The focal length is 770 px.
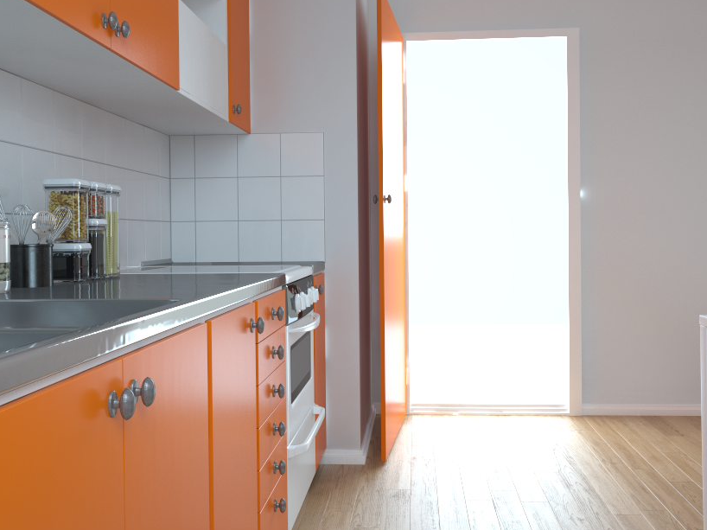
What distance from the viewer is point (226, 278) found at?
2015 millimetres

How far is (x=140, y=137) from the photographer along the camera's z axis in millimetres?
2959

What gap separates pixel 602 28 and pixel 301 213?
201 cm

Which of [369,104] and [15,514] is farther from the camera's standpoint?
[369,104]

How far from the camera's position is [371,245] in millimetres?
4174

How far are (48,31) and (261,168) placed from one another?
1683 mm

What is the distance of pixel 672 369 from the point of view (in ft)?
13.3

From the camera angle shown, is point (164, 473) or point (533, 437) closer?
point (164, 473)

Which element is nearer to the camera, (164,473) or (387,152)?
(164,473)

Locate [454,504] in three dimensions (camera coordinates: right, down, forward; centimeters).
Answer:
(36, 86, 278)

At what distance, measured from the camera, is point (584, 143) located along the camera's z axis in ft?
13.3

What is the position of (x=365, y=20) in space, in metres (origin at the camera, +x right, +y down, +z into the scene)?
(0.06, -1.23, 3.83)

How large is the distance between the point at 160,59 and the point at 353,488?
5.74 feet

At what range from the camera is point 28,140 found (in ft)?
6.90

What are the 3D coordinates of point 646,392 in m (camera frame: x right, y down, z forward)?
(1.56, 0.68, 4.09)

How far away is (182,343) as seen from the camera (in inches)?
50.5

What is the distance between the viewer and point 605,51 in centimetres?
403

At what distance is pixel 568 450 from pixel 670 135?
1775 mm

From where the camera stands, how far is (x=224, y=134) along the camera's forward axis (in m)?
3.28

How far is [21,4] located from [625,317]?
3.45 metres

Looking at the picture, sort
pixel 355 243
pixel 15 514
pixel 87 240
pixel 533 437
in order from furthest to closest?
pixel 533 437
pixel 355 243
pixel 87 240
pixel 15 514

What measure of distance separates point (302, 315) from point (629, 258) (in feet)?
7.40

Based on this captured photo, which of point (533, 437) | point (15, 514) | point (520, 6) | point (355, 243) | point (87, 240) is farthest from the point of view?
point (520, 6)
